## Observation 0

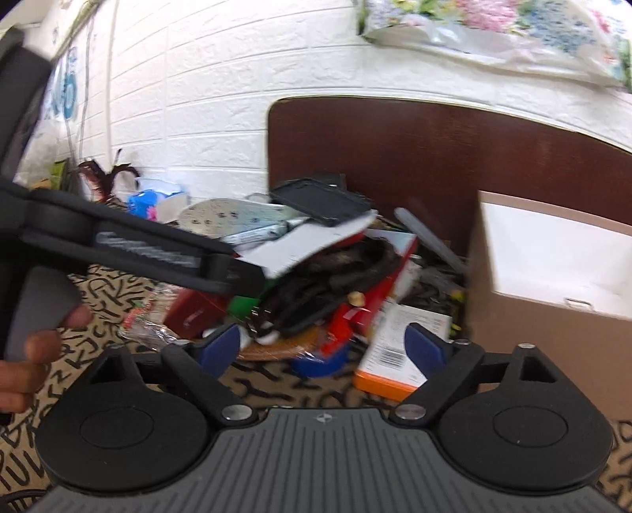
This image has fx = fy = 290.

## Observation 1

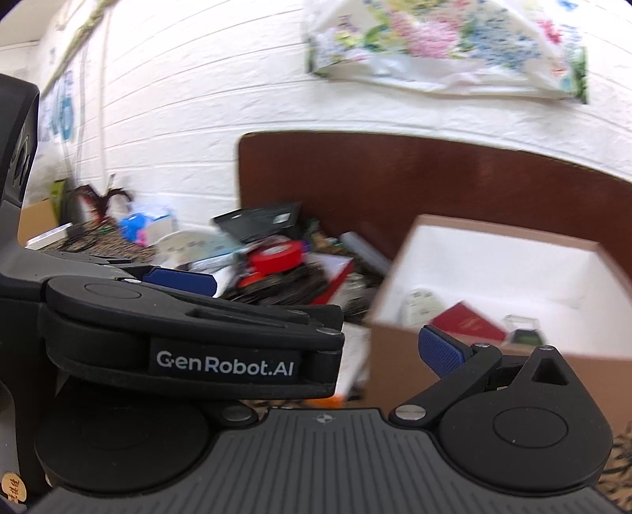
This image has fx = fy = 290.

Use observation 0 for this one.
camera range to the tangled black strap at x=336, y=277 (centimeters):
25.7
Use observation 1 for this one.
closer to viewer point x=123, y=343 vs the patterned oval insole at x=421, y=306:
point x=123, y=343
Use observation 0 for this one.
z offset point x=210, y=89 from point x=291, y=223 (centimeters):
18.7
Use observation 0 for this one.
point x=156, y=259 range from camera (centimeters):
9.6
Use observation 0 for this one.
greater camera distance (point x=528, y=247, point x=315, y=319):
point x=528, y=247
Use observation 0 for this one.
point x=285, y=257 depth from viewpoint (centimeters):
24.2
